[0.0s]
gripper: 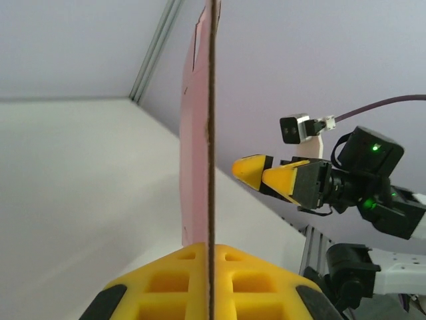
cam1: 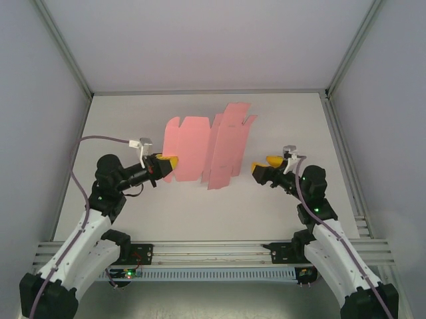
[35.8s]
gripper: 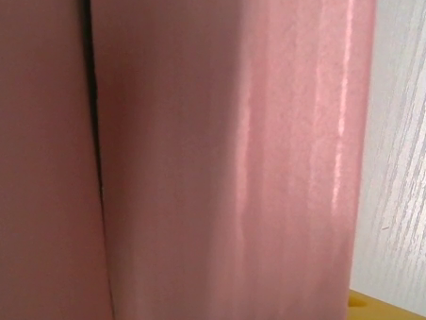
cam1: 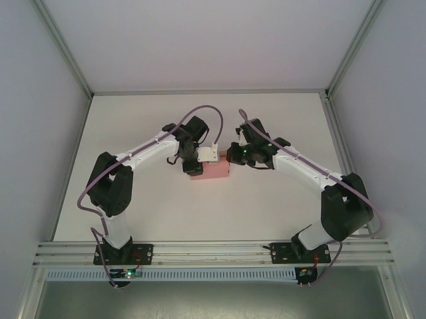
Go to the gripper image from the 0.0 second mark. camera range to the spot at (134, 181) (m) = 0.539
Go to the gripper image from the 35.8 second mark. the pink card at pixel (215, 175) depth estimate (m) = 0.053
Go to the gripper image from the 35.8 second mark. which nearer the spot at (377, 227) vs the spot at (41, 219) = spot at (41, 219)
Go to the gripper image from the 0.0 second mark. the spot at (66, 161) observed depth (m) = 0.490
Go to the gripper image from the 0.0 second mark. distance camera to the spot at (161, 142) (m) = 0.723
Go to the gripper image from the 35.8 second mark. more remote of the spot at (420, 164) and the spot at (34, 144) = spot at (420, 164)
